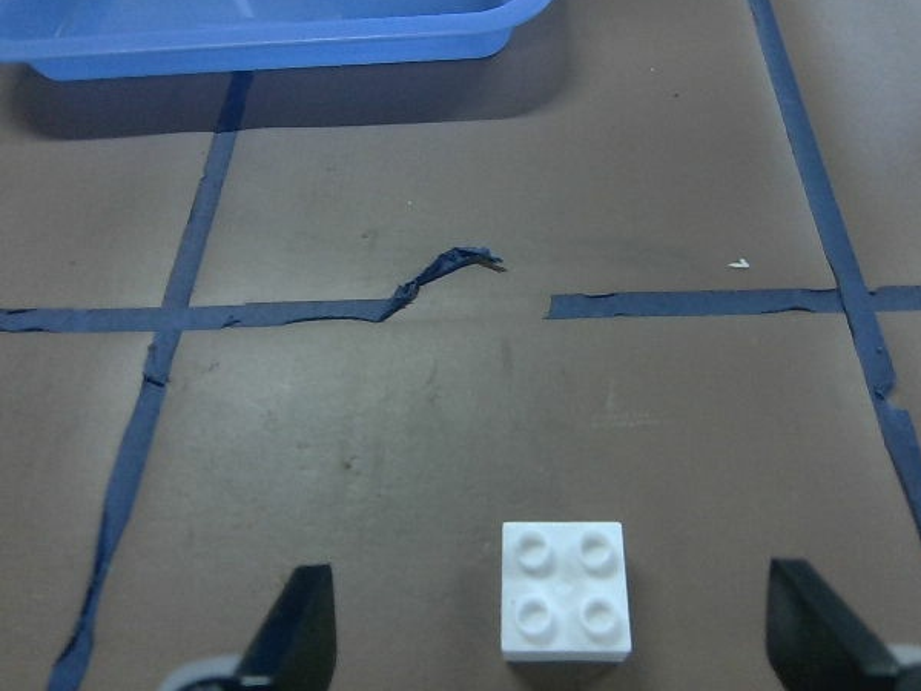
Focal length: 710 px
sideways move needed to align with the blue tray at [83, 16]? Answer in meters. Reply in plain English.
Around 0.219 metres to the left.
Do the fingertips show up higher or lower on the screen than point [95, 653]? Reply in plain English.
The fingertips are higher in the frame.
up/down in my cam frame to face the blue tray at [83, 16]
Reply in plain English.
Up, in its own frame.
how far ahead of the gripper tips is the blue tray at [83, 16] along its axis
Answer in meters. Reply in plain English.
Looks like 0.218 metres.
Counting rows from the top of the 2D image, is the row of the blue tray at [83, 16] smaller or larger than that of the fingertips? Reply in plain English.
The row number is smaller for the blue tray at [83, 16].
